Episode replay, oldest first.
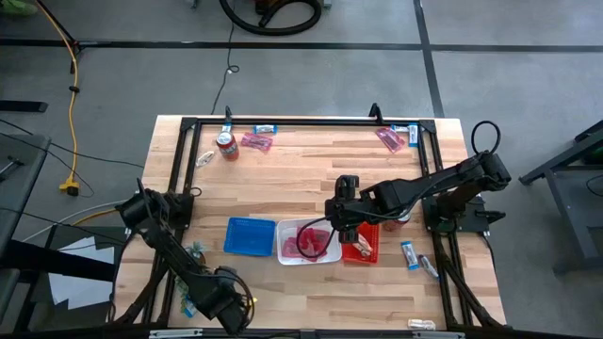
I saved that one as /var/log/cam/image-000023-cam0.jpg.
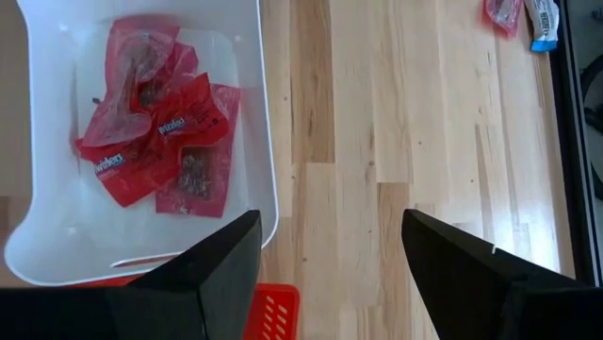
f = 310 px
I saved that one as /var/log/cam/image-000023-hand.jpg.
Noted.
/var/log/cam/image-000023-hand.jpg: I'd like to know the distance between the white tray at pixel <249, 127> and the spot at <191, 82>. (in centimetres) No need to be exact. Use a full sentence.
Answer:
As the crow flies, the white tray at pixel <249, 127> to the spot at <191, 82> is 6 cm.
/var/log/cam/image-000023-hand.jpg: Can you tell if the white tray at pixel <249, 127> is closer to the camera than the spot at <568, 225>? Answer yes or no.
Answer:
yes
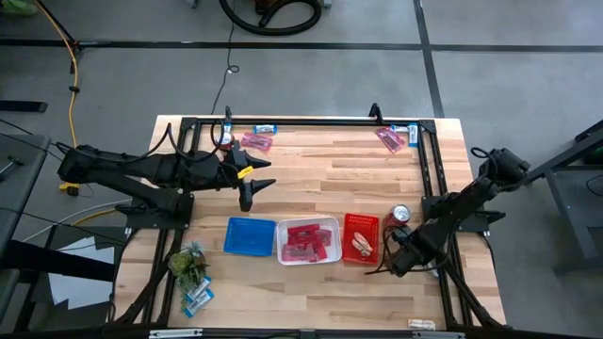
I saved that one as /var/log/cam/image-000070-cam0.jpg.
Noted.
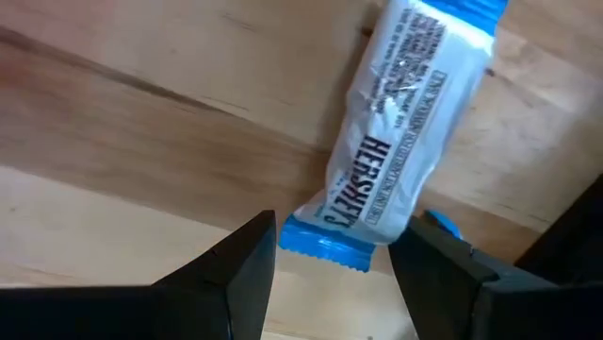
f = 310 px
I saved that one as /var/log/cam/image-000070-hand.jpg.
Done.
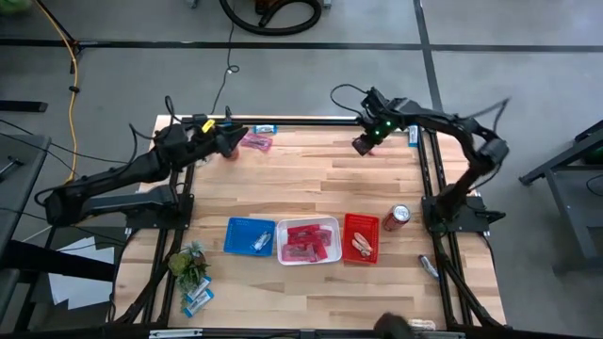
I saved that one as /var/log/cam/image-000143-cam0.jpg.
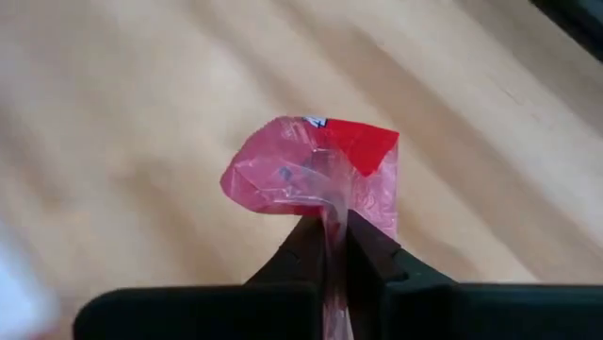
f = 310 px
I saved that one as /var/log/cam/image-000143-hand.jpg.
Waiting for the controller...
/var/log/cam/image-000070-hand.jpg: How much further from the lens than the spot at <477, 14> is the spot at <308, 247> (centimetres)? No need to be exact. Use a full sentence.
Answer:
The depth gap between the spot at <477, 14> and the farther spot at <308, 247> is 2 cm.
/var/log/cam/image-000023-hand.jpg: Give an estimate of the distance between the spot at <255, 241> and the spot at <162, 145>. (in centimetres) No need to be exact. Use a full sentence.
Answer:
The distance of the spot at <255, 241> from the spot at <162, 145> is about 16 cm.
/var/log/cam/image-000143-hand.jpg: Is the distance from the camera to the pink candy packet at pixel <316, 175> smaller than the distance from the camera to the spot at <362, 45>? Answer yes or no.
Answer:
yes
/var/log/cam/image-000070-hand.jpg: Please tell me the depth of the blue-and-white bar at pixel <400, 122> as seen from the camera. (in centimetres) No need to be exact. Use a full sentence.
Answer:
The blue-and-white bar at pixel <400, 122> has a depth from the camera of 8 cm.
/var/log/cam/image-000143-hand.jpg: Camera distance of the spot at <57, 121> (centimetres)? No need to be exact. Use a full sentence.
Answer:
Seen from the camera, the spot at <57, 121> lies at a depth of 25 cm.
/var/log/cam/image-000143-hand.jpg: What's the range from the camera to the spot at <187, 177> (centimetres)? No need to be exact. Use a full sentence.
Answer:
From where the picture was taken, the spot at <187, 177> is about 22 cm away.
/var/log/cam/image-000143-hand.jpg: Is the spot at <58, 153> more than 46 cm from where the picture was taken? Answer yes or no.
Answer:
no
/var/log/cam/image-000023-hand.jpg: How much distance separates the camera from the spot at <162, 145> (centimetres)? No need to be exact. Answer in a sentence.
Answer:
The camera's distance to the spot at <162, 145> comes out to 23 cm.
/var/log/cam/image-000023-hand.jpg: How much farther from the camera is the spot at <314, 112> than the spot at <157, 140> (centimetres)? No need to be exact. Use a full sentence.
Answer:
The spot at <314, 112> sits deeper in the scene than the spot at <157, 140>, by 7 cm.
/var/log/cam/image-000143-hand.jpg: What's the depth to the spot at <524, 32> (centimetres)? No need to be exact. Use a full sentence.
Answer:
Along the camera's viewing axis, the spot at <524, 32> is 16 cm out.
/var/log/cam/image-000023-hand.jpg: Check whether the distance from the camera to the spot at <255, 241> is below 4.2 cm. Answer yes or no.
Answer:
no
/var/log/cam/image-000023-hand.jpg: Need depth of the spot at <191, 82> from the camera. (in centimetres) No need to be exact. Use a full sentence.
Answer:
In camera coordinates, the spot at <191, 82> has a depth of 24 cm.
